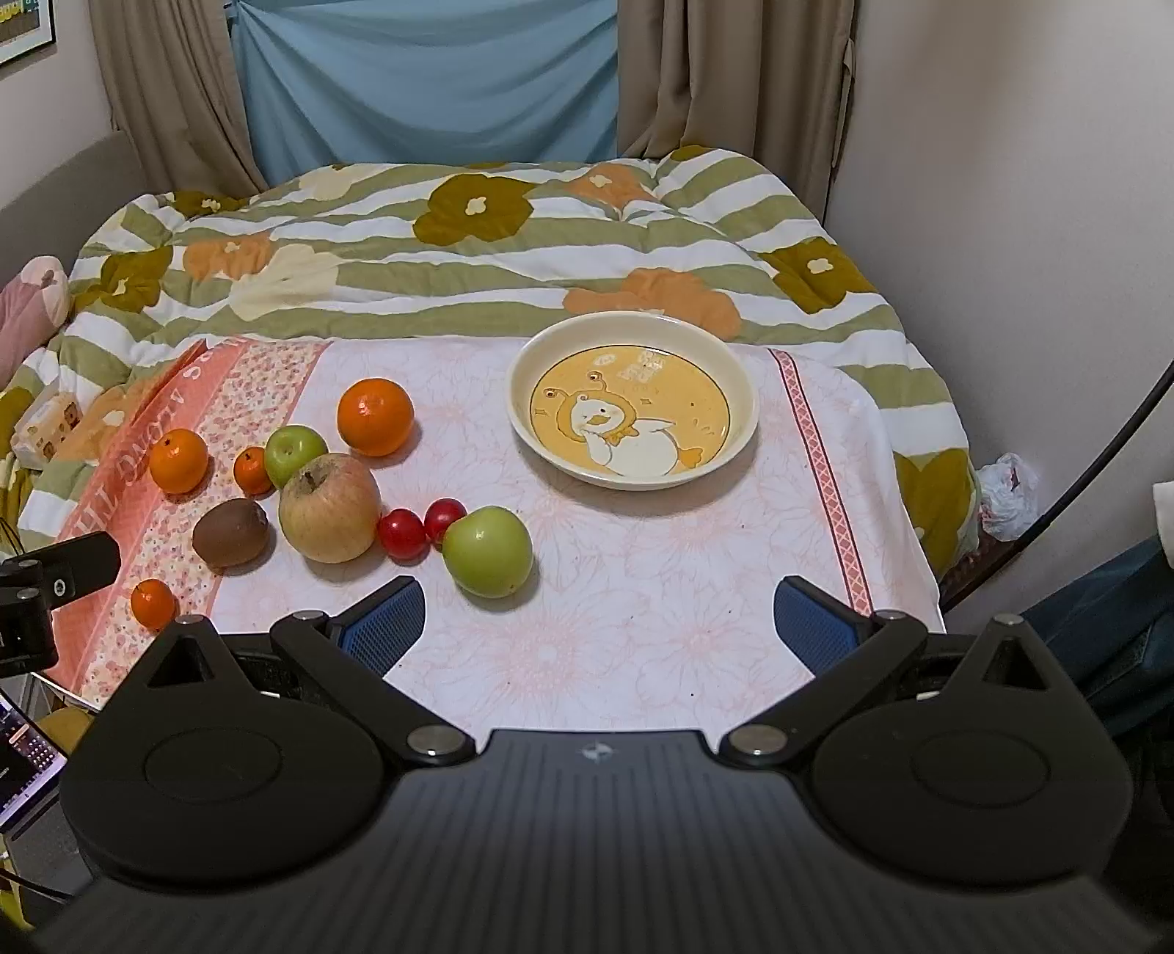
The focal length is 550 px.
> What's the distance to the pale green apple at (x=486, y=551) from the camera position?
31.6 cm
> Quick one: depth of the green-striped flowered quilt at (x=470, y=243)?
97.5 cm
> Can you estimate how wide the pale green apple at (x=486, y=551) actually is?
5.5 cm
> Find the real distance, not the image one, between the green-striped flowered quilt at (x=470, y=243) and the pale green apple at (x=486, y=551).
82.1 cm
